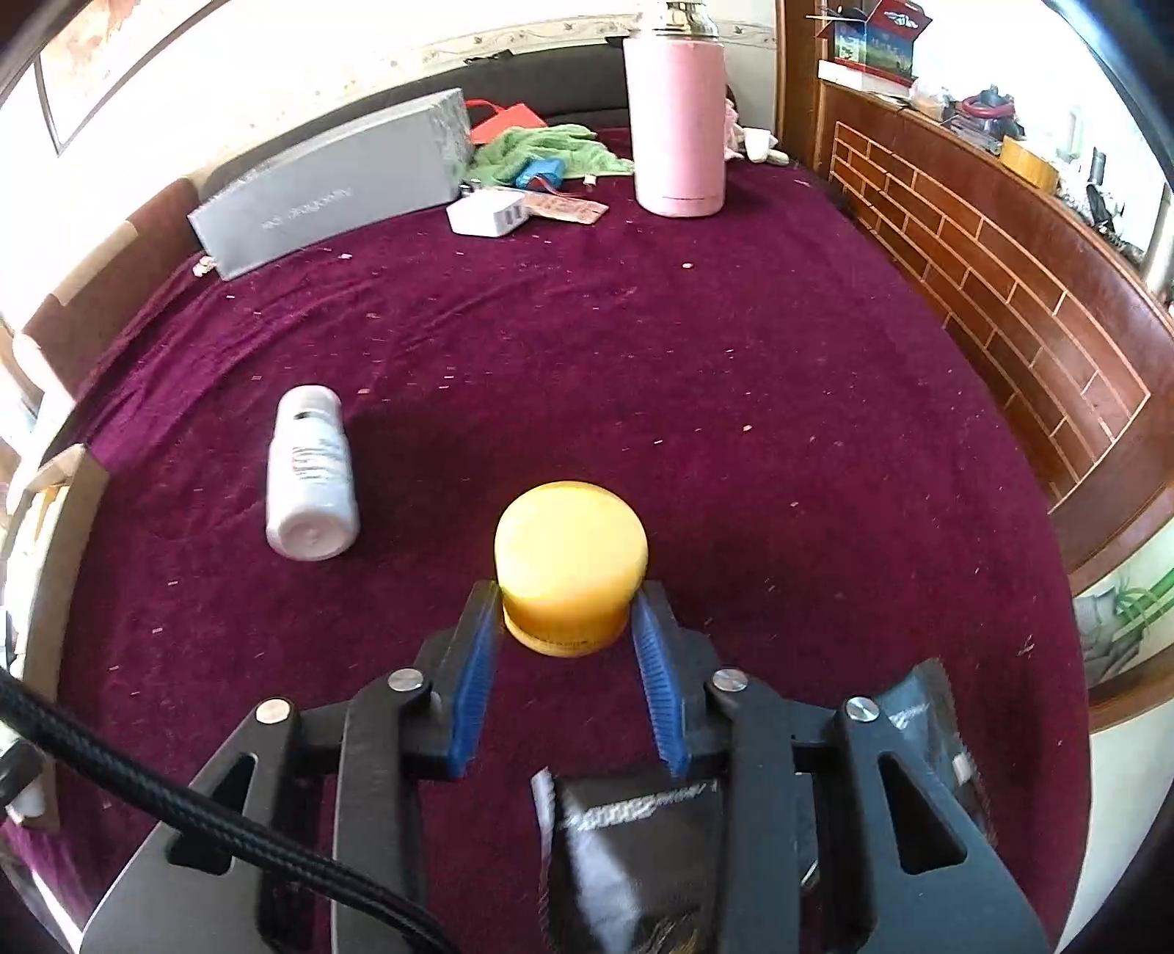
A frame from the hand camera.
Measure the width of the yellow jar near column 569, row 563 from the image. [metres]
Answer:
0.039m
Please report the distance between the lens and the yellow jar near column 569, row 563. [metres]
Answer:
0.112m
